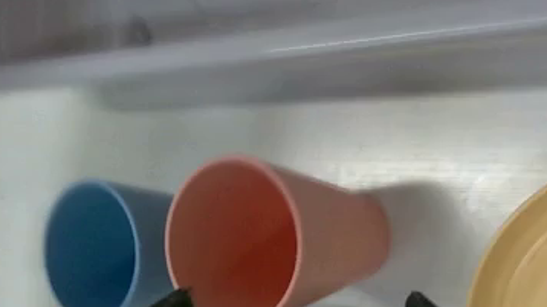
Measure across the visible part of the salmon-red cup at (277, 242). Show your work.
True span ~ 7.9 cm
Edge pixels: (239, 157), (305, 304)
Span in the image = sqrt((305 - 239)**2 + (304 - 157)**2) = 161 px
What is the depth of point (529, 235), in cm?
33.1
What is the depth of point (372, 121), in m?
0.394
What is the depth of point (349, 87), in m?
0.402
